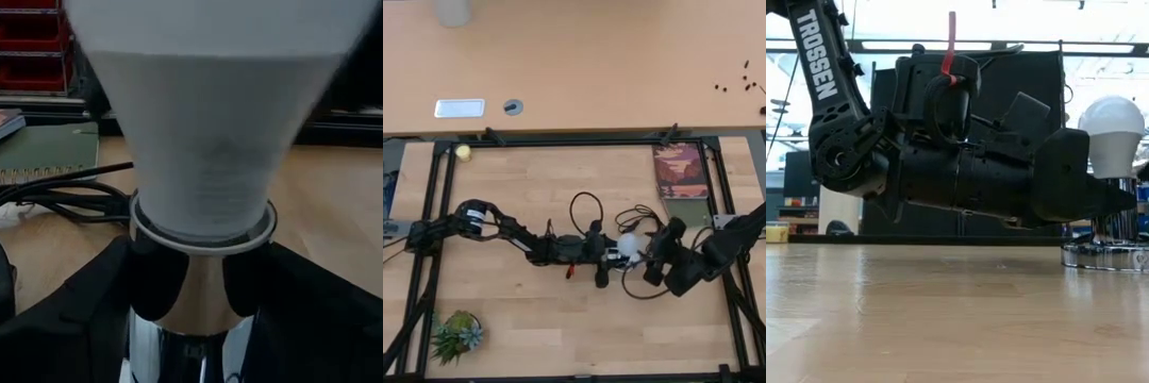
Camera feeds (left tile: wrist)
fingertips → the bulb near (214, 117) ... 2.4 inches
